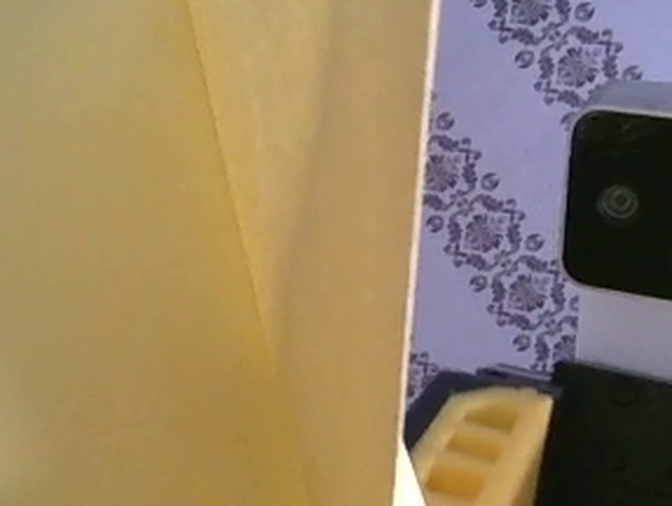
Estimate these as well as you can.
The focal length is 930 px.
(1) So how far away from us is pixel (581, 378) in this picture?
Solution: 7.9 inches
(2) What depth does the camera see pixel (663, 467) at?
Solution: 7.6 inches
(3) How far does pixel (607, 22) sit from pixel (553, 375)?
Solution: 21.3 inches
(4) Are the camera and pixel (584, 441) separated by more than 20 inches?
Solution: no
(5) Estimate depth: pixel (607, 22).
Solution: 26.9 inches
